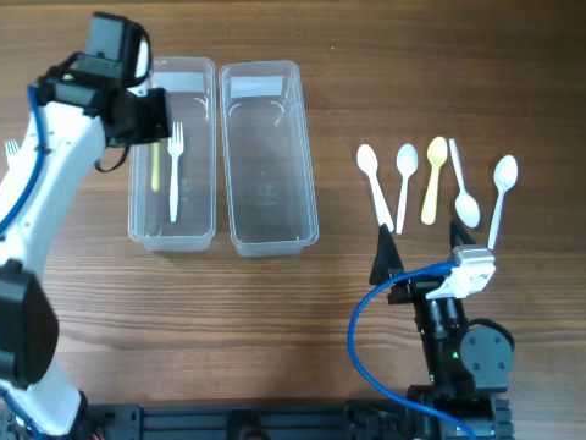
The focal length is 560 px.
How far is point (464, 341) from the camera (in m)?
0.593
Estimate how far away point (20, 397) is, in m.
0.549
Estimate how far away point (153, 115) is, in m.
0.721
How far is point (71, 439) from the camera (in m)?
0.682
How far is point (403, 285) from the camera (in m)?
0.685
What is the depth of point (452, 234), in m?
0.750
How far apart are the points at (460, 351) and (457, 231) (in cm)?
20.2
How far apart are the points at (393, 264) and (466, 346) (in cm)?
13.2
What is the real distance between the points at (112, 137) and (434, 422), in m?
0.524
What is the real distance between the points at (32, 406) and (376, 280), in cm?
43.3
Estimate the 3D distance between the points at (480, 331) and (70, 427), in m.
0.485
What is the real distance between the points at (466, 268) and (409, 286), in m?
0.107
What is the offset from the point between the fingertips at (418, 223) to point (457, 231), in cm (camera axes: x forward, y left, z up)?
-0.5, -5.0, -1.1
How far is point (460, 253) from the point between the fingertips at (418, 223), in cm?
7.3
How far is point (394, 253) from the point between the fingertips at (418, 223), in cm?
7.5
